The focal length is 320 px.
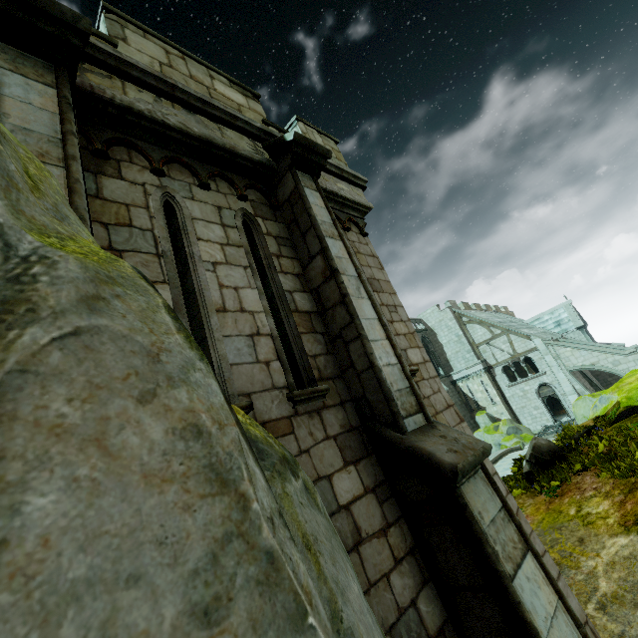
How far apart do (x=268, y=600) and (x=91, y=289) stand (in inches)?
33.4

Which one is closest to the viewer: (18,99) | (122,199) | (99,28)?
(18,99)

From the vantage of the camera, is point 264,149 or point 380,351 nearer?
point 380,351

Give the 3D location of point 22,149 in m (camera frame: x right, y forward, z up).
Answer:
(-1.05, 1.13, 0.60)

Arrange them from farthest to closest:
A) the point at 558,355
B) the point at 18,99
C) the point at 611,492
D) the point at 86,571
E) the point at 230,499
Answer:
the point at 558,355 > the point at 611,492 > the point at 18,99 > the point at 230,499 > the point at 86,571

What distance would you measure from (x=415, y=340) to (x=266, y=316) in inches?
115

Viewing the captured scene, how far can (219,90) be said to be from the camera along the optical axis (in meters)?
4.96

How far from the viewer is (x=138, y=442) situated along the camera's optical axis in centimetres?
69

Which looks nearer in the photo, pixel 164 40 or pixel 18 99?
pixel 18 99

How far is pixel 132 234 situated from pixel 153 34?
361 cm

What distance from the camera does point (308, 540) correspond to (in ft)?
4.83

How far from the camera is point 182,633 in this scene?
56cm

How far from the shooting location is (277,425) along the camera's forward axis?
2.93 metres

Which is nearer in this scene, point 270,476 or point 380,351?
point 270,476

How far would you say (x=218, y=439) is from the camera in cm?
82

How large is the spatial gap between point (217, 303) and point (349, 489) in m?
2.20

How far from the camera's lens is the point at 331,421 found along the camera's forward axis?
336 centimetres

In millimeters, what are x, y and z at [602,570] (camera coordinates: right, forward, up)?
(6088, 6848, -5403)

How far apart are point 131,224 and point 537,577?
16.0 ft

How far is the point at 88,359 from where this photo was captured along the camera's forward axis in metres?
0.72

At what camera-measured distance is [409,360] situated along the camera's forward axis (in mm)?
4922

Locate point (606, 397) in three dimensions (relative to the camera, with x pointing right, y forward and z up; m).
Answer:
(10.69, 11.86, -2.91)

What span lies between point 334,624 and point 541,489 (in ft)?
40.5
